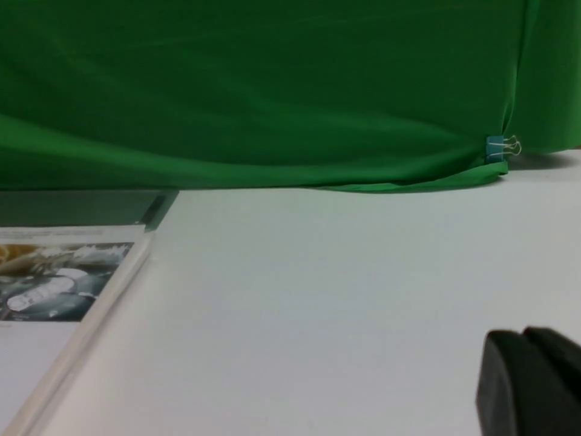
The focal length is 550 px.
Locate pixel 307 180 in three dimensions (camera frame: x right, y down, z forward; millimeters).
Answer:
(20, -44, 637)

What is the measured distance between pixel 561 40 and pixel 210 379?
1.527ft

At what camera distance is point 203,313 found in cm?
42.8

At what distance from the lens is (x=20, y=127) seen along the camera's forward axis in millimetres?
666

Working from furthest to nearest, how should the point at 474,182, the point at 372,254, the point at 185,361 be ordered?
the point at 474,182, the point at 372,254, the point at 185,361

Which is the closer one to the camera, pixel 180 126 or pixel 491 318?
pixel 491 318

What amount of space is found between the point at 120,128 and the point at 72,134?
0.195 feet

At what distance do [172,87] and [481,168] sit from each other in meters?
0.35

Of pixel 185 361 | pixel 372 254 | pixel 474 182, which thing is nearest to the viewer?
pixel 185 361

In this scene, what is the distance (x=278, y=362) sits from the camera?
0.37 m

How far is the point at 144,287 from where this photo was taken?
18.49 inches

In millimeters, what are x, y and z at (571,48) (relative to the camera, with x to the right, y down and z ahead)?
(284, -172, 546)

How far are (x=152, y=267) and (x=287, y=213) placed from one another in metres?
0.15

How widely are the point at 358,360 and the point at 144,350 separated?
15.2 centimetres

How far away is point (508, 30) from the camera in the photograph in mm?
534

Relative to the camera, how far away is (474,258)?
469 mm

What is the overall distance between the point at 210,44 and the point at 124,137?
0.524ft

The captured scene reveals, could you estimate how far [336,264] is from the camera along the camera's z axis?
0.48 meters

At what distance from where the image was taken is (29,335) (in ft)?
1.24

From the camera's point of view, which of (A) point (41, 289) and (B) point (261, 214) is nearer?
(A) point (41, 289)

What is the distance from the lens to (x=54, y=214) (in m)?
0.62

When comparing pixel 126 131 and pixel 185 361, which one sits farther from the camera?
pixel 126 131

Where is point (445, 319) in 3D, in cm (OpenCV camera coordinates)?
(11.4, 7.5, 39.7)
